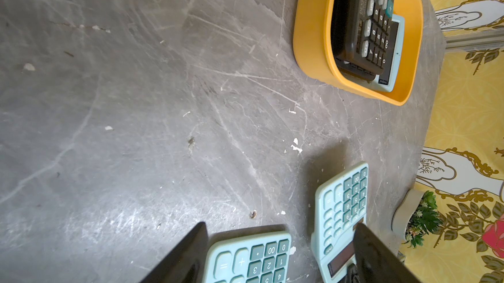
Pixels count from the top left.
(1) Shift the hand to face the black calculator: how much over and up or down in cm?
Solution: 9.5 cm right, then 7.7 cm up
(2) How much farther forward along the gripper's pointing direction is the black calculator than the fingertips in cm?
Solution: 17.3 cm
